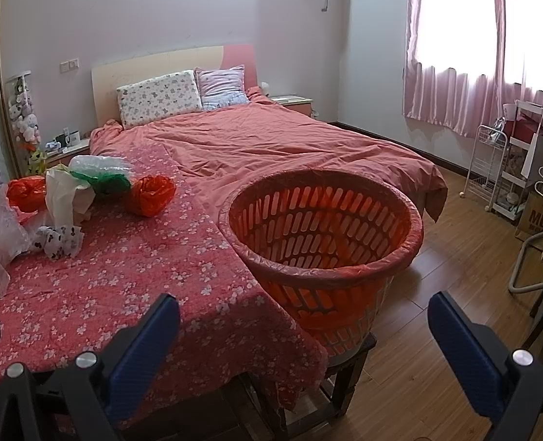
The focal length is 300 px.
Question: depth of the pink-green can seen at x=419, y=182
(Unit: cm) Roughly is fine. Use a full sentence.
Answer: I can't answer that: there isn't a pink-green can in the photo.

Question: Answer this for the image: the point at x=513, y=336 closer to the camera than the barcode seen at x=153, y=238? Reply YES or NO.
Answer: I can't find the barcode in this picture.

Question: Tell me the distance from the viewpoint to the point at x=303, y=279. (Unit: cm) Roughly is fine. Use a full sentence.
Answer: The distance between the camera and the point at x=303, y=279 comes out to 30 centimetres.

Question: I'd like the distance from the camera to the red cover seen at x=269, y=139. (Unit: cm) Roughly is fine. Use a full sentence.
Answer: From the lens, the red cover seen at x=269, y=139 is about 157 centimetres away.

Question: Distance of the point at x=260, y=254 relative to the point at x=254, y=140? (Unit: cm) Roughly is fine. Use a full sentence.
Answer: A string stretched from the point at x=254, y=140 to the point at x=260, y=254 would measure 115 centimetres.

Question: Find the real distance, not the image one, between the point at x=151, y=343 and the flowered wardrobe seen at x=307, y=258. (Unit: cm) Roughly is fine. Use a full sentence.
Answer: I can't answer that: there isn't a flowered wardrobe in the photo.

